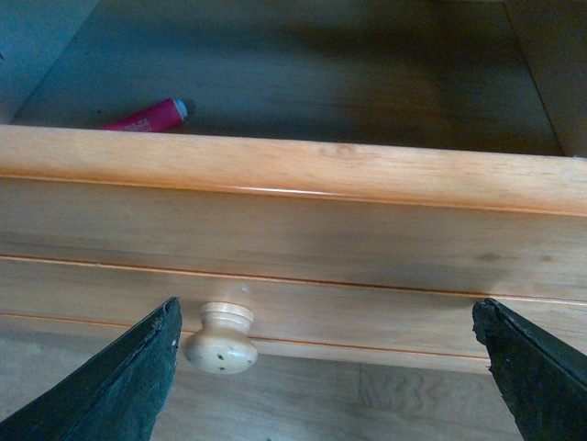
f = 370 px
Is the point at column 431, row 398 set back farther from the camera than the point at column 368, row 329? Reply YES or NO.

YES

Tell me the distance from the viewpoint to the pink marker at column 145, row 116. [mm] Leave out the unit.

224

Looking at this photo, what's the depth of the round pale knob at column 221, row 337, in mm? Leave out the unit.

103

